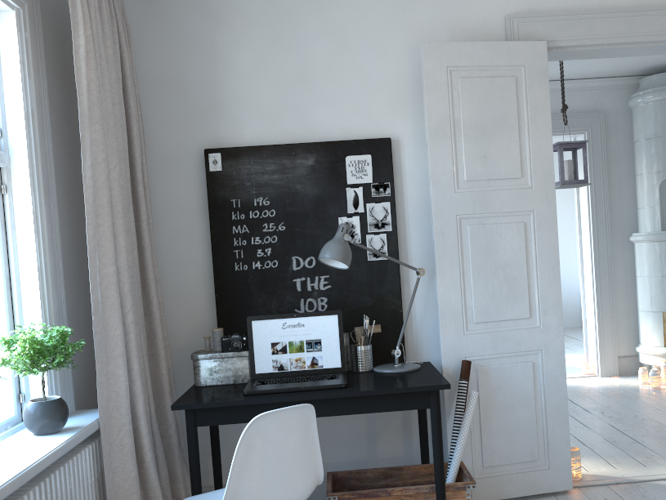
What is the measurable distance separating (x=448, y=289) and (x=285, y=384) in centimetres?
98

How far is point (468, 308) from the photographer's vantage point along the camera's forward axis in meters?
3.62

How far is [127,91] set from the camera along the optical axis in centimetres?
347

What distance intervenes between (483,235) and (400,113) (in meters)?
0.77

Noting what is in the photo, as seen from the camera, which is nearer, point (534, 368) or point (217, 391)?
point (217, 391)

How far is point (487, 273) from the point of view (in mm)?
3632

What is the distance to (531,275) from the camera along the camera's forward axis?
3.68 meters

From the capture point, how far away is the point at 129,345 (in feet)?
9.98

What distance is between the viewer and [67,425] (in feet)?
9.14

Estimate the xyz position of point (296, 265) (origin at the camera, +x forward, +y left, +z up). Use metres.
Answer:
(3.71, 0.19, -0.08)

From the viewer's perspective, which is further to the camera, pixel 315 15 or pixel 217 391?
pixel 315 15

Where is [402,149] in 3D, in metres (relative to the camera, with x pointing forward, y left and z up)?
(3.77, -0.36, 0.52)

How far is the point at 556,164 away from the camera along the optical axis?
520cm

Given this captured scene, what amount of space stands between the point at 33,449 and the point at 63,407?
0.82ft

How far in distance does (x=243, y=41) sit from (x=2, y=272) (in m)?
1.70

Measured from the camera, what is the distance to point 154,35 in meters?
3.78

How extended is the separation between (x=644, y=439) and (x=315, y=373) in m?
2.49

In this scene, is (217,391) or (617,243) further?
(617,243)

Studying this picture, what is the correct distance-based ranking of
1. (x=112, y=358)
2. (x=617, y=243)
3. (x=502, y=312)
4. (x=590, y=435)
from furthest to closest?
(x=617, y=243) > (x=590, y=435) > (x=502, y=312) > (x=112, y=358)

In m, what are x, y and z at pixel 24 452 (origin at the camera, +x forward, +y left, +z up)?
(2.41, 1.01, -0.67)

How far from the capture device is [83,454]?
9.14 feet

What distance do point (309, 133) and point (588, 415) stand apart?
3153 mm

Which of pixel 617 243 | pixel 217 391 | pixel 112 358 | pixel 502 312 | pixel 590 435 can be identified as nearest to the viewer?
pixel 112 358
